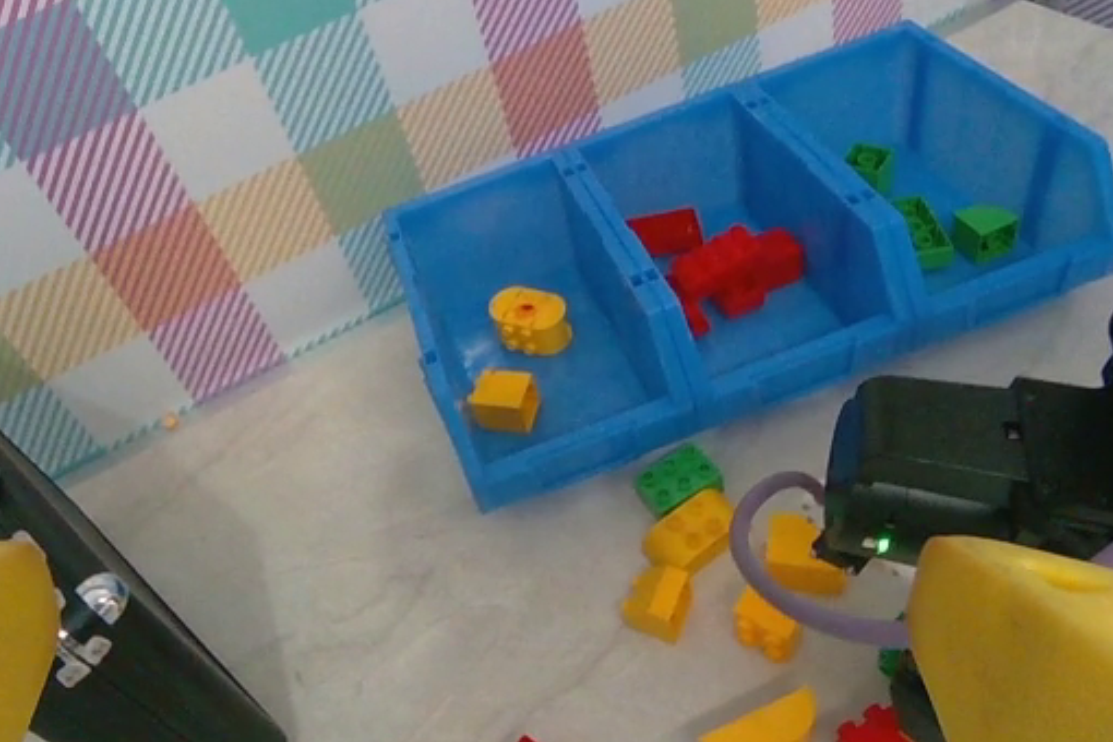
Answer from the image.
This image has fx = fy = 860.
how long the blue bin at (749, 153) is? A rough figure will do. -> About 46 centimetres
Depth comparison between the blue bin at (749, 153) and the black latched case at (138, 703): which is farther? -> The blue bin
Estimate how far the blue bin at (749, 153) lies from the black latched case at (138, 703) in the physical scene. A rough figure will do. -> About 56 centimetres
